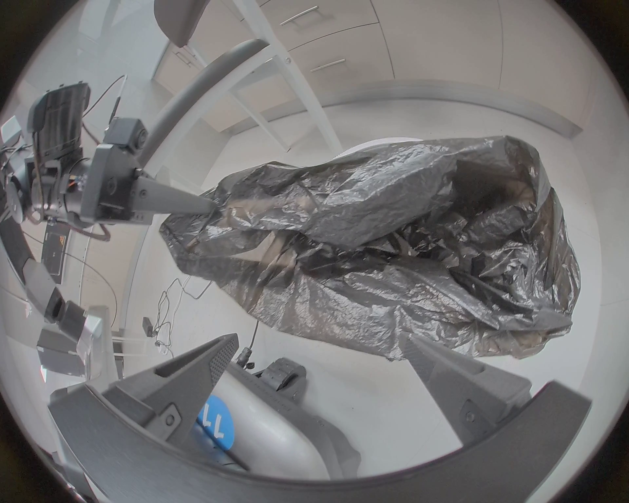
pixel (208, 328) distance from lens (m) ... 0.616
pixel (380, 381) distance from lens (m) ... 0.309
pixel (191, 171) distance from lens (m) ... 1.000
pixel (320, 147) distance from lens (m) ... 0.612
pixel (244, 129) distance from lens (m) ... 1.027
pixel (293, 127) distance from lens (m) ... 0.753
